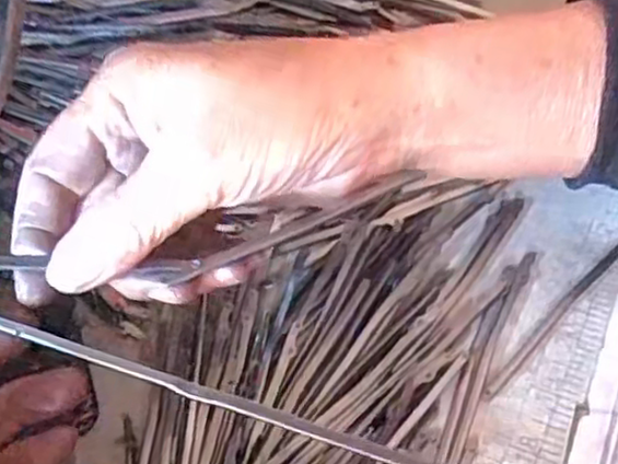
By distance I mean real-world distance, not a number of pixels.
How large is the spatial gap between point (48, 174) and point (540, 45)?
161 mm

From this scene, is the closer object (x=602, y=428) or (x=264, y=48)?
(x=264, y=48)

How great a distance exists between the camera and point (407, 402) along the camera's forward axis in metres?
0.267

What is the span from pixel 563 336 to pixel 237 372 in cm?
12.2

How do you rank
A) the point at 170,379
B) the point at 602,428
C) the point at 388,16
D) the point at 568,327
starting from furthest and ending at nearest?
1. the point at 388,16
2. the point at 568,327
3. the point at 602,428
4. the point at 170,379

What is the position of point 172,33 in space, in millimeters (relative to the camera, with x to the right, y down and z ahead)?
(-64, -91, 379)

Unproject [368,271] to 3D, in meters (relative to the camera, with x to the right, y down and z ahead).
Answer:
(0.023, 0.016, 0.297)

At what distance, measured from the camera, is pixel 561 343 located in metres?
0.284

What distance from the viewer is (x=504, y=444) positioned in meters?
0.261

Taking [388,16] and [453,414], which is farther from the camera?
[388,16]

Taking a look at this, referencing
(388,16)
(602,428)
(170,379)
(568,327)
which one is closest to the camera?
(170,379)

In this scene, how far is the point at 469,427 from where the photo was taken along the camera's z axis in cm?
26.5

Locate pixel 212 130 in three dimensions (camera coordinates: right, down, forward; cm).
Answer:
(-2.7, -2.8, 22.5)

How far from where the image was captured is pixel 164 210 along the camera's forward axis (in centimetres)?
22.9

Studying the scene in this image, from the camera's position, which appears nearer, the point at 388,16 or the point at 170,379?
the point at 170,379

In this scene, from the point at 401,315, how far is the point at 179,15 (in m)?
0.188

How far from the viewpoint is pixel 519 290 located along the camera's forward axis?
29.7cm

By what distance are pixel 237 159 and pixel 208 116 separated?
1.4 centimetres

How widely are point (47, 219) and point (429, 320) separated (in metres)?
0.138

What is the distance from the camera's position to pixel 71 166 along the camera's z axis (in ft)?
0.790

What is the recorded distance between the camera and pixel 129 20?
0.380 meters

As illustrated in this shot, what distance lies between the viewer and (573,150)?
0.279 meters
